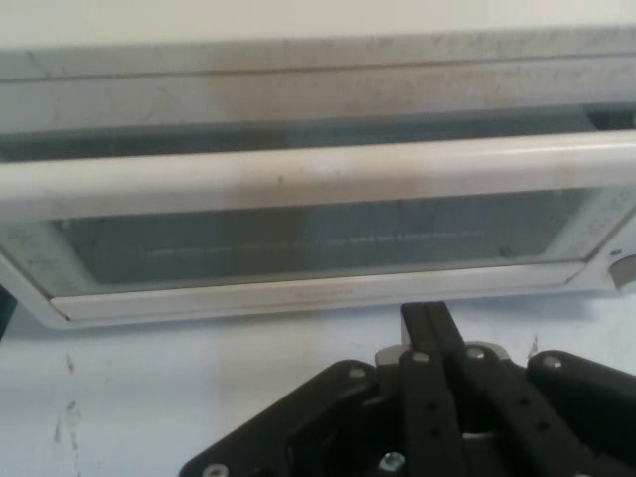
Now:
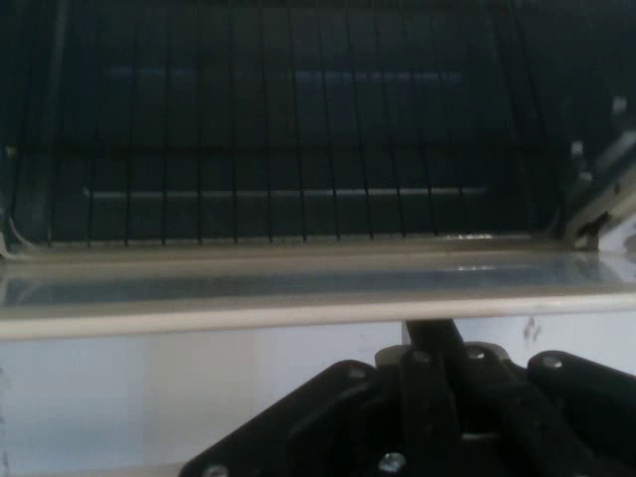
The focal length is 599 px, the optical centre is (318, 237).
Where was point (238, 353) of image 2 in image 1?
[270, 381]
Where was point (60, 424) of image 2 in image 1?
[122, 446]
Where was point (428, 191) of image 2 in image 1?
[433, 233]
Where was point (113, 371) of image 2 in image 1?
[165, 399]
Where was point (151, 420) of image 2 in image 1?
[198, 441]
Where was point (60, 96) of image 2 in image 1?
hidden
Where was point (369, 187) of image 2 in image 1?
[379, 232]
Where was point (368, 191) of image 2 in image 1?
[379, 235]
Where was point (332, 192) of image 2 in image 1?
[347, 238]
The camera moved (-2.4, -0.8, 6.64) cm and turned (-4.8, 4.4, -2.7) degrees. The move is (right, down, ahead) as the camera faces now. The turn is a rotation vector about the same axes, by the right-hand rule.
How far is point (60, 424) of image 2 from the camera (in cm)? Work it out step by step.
Same point in image 1: (122, 446)
Lens distortion: small
Without the rotation = (122, 446) rotated by (4.8, -4.4, 2.7) degrees = (67, 386)
Shift in y = 386 - 424 = -38 px
Pixels from centre = 386 - 237 = 149 px
Depth = (focal length × move down - pixels from centre × move ahead) / shift = (599 × (-0.8) - 149 × 6.64) / (-38) = (-479.2 - 989.36) / (-38) = -1468.56 / (-38) = 38.6 cm
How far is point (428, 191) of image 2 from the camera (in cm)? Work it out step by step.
Same point in image 1: (433, 233)
Lens distortion: small
Without the rotation = (433, 233) rotated by (4.8, -4.4, 2.7) degrees = (387, 187)
Shift in x = 387 - 428 = -41 px
Pixels from centre = 387 - 318 = 69 px
Depth = (focal length × move right - pixels from centre × move ahead) / shift = (599 × (-2.4) - 69 × 6.64) / (-41) = (-1437.6 - 458.16) / (-41) = -1895.76 / (-41) = 46.2 cm
